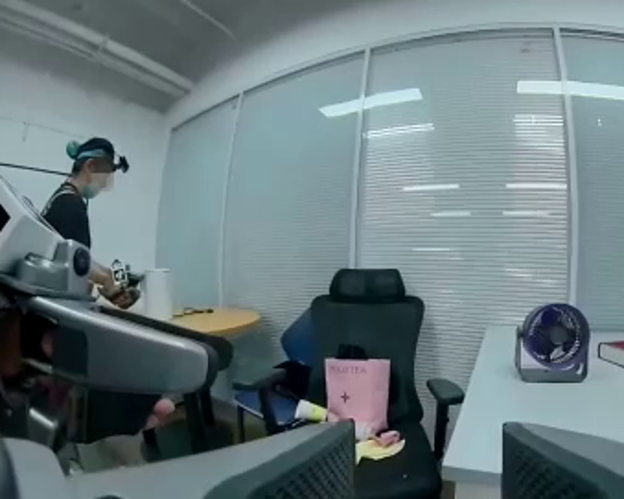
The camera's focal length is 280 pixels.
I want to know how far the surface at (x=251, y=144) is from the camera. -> approximately 214.4 cm
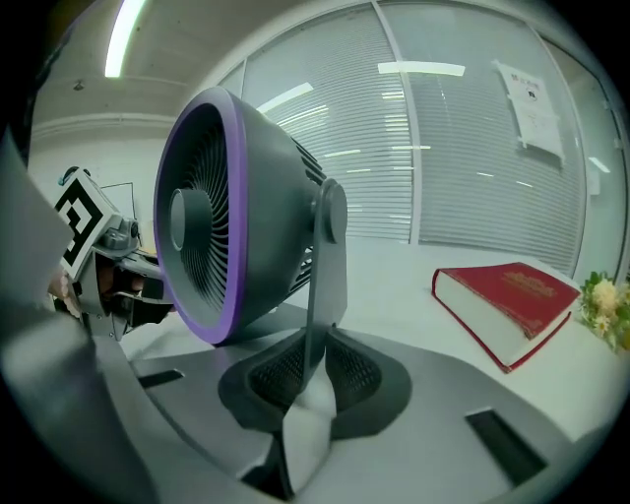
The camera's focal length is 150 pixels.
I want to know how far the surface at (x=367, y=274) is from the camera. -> approximately 31.9 cm
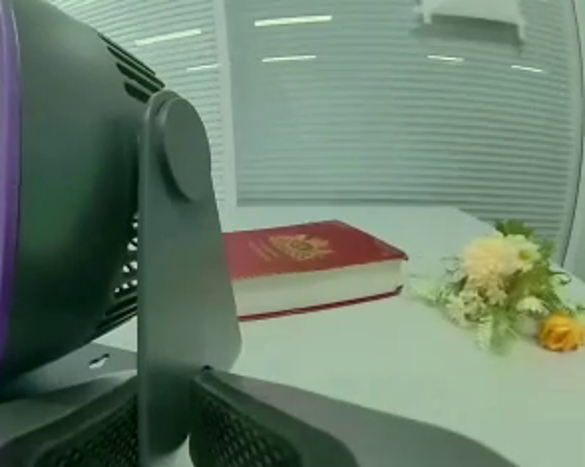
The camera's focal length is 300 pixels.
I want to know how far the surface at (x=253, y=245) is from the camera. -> approximately 39.4 cm
